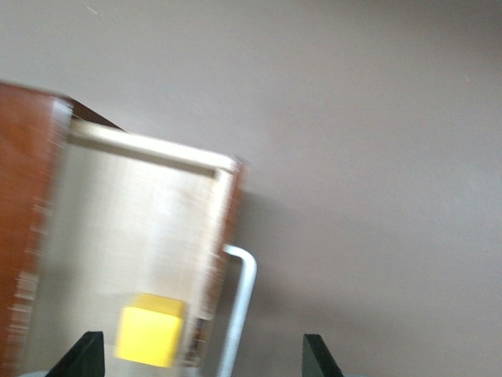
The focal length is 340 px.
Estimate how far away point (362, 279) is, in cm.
46.8
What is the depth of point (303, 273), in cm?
46.9
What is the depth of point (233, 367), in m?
0.48
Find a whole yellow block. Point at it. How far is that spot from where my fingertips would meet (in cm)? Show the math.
Where the fingertips would meet: at (204, 341), depth ≈ 16.4 cm
Whole yellow block: at (151, 329), depth ≈ 30.5 cm
Forward = object depth − fingertip depth = 30.5 − 16.4 = 14.1 cm
Right of the fingertips ≈ -5.7 cm
Down from the fingertips ≈ 4.3 cm
Total distance = √(forward² + right² + down²) = √(14.1² + (-5.7)² + 4.3²) = 15.8 cm
